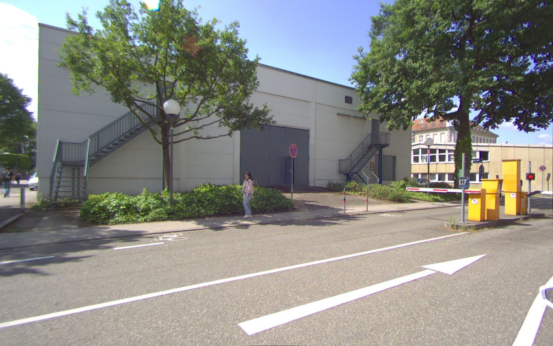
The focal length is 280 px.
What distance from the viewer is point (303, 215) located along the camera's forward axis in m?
10.6

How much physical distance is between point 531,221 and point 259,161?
46.5 feet

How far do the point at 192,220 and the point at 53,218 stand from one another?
4.15 m

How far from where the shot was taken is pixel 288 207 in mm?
12258

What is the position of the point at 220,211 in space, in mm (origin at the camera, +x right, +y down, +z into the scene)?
(-2148, 1287, 10481)

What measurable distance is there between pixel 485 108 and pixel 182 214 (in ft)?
79.6

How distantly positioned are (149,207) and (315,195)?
29.2ft

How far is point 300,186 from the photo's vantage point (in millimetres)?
18803

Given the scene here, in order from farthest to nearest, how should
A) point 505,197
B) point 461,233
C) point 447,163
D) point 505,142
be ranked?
point 447,163 → point 505,142 → point 505,197 → point 461,233

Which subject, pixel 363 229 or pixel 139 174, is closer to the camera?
pixel 363 229

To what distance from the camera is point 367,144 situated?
80.3 feet

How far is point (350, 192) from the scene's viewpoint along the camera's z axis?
1804 centimetres

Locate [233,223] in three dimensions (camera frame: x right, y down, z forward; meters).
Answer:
(-1.41, 1.45, 8.89)

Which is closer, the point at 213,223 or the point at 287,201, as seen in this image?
the point at 213,223

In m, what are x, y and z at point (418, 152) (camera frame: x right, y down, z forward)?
(20.33, -3.12, 41.15)

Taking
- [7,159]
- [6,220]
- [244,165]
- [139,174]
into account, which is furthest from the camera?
[7,159]

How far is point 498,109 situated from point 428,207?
48.4ft

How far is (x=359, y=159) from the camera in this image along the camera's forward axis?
979 inches

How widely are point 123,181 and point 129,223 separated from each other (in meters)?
7.23

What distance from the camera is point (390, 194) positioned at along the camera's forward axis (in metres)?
16.4

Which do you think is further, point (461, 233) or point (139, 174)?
point (139, 174)

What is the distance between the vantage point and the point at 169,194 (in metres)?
9.86

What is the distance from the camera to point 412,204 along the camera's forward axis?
14890mm
